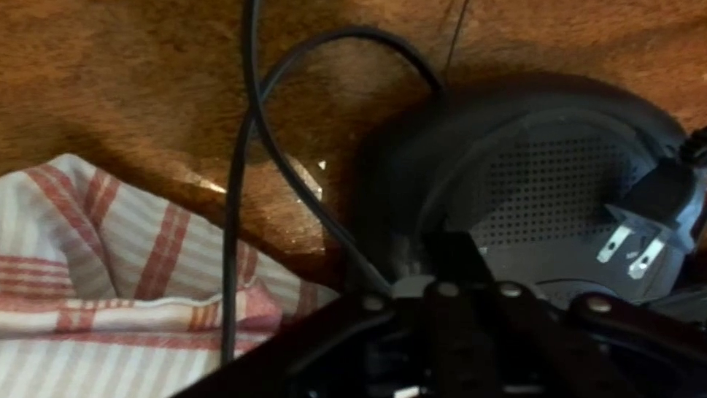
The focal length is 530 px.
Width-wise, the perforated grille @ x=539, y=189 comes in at 3 centimeters.
